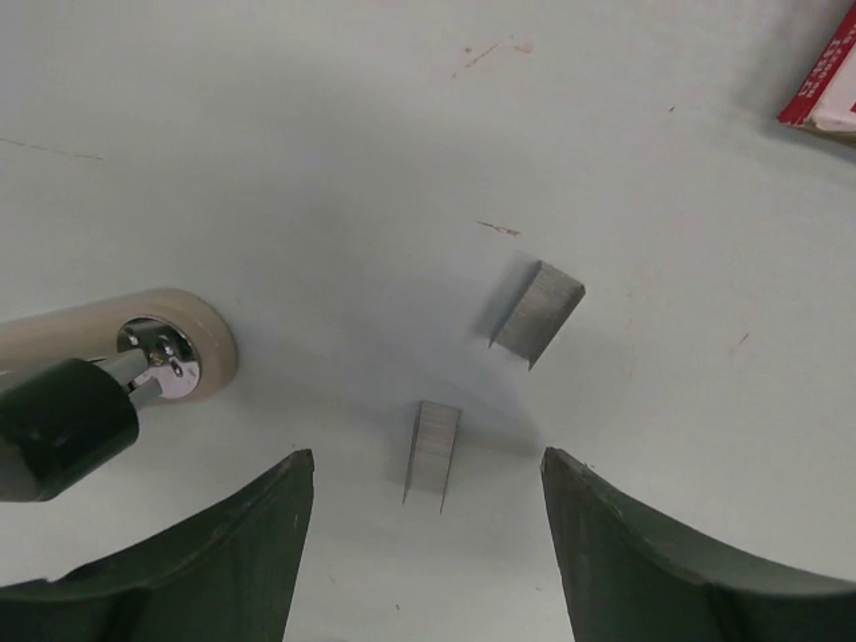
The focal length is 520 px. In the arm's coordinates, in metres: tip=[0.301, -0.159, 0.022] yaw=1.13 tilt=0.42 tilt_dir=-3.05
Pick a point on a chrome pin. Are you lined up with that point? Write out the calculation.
Chrome pin: pixel (130, 364)
Spot straight below the gripper: (432, 370)
Error right in the picture ≈ -0.079 m
Error up in the picture ≈ 0.010 m
Picture right, in the arm's axes = (cos(yaw), sin(yaw)) = (cos(1.13), sin(1.13)) = (0.427, 0.904)
Picture up, in the arm's axes = (-sin(yaw), cos(yaw)) = (-0.904, 0.427)
Move = error right × picture right + error up × picture up = -0.079 × (0.427, 0.904) + 0.010 × (-0.904, 0.427) = (-0.043, -0.067) m
Goal = tip + move = (0.301, -0.159) + (-0.043, -0.067) = (0.258, -0.226) m
Distance to move = √((-0.043)² + (-0.067)²) = 0.080 m
Lined up (within 0.02 m)? 0.080 ≥ 0.02, so no
